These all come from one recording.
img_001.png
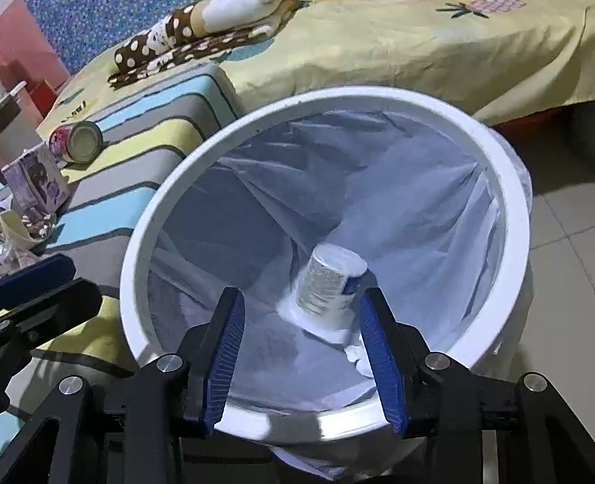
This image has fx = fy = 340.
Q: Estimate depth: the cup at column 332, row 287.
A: 26.1 cm
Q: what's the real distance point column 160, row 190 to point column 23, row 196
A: 18.0 cm
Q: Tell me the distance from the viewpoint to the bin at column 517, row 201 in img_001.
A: 13.8 cm
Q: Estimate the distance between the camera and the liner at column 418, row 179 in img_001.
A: 23.2 cm
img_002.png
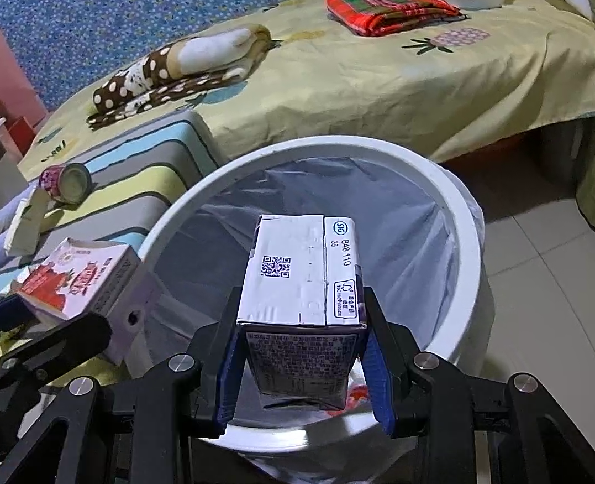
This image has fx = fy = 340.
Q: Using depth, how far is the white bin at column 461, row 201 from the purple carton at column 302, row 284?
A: 13.6 cm
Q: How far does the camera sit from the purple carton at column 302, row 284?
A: 10.1 cm
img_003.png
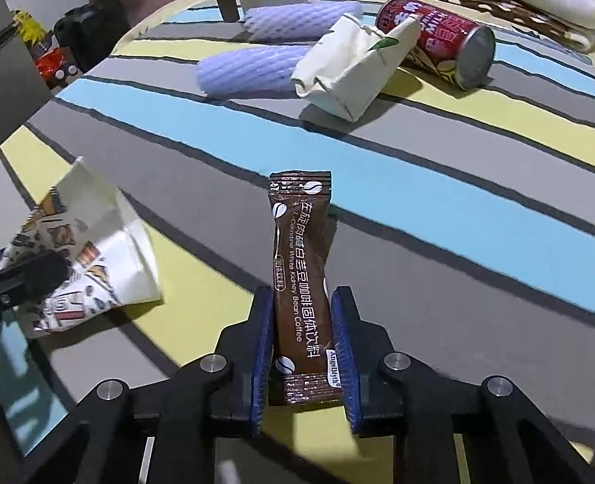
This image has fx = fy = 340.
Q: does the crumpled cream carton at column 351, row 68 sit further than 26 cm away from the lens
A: no
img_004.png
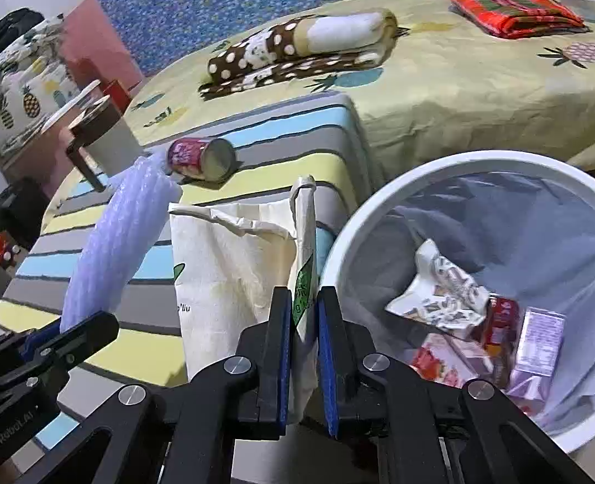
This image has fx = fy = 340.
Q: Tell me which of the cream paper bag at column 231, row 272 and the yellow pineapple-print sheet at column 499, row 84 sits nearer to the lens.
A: the cream paper bag
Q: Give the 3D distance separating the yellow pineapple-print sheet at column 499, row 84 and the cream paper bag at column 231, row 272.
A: 54.6 cm
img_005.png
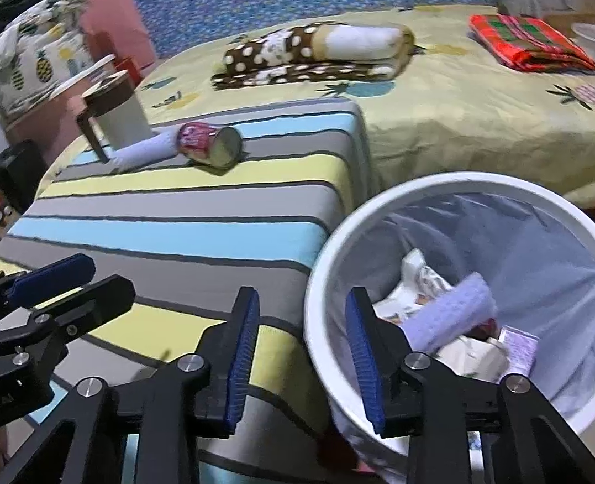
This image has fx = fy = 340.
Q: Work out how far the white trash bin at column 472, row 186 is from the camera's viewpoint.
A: 27.2 cm
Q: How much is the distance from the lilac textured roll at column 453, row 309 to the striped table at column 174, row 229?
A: 27.3 cm
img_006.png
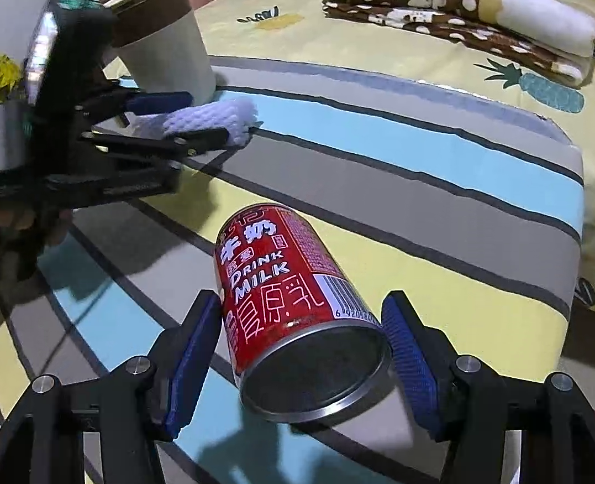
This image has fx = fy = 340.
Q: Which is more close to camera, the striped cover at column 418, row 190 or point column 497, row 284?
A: point column 497, row 284
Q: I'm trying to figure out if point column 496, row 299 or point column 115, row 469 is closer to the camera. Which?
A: point column 115, row 469
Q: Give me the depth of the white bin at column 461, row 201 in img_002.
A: 18.8 cm
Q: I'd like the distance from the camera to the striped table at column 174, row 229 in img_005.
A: 33.7 cm
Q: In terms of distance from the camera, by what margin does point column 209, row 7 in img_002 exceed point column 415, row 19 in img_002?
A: 52.6 cm
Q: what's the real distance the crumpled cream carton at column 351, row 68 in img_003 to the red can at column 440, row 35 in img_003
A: 7.9 cm
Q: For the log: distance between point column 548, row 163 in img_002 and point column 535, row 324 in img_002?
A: 46.0 cm
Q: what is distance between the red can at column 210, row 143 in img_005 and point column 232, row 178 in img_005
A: 4.7 cm
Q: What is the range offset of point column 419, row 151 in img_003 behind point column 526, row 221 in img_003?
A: 3.7 cm
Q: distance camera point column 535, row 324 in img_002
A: 57.4 cm
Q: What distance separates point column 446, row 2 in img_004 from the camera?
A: 81.5 cm
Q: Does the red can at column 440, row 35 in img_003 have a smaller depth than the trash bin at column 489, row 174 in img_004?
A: yes
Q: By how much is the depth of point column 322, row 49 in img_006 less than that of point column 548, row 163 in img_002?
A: 25.5 cm
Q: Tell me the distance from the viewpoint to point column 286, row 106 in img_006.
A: 27.6 cm
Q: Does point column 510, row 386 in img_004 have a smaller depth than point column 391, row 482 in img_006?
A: no
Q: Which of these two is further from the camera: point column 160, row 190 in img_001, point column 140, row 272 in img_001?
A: point column 160, row 190 in img_001
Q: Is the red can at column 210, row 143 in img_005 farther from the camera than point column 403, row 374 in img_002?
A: yes
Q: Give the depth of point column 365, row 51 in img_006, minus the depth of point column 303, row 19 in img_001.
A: -16.9 cm
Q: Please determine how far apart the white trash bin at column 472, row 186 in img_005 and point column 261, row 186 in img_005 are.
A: 21.0 cm
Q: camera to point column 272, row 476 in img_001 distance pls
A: 35.0 cm
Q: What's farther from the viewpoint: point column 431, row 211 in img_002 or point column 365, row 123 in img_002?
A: point column 365, row 123 in img_002
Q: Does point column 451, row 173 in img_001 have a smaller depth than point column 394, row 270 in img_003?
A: no
